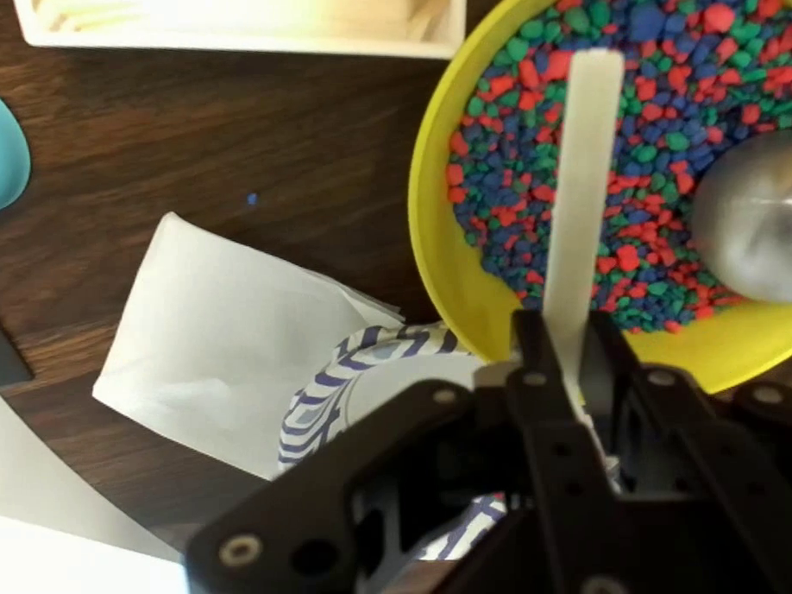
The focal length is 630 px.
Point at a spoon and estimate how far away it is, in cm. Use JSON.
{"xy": [582, 187], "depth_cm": 14.4}
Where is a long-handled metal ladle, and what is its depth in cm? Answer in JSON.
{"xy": [788, 215], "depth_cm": 22.2}
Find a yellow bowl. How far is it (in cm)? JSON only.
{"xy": [751, 350], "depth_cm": 25.7}
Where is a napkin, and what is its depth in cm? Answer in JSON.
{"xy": [233, 344], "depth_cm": 30.5}
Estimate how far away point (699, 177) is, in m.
0.253
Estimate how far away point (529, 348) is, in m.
0.147
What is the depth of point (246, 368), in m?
0.312
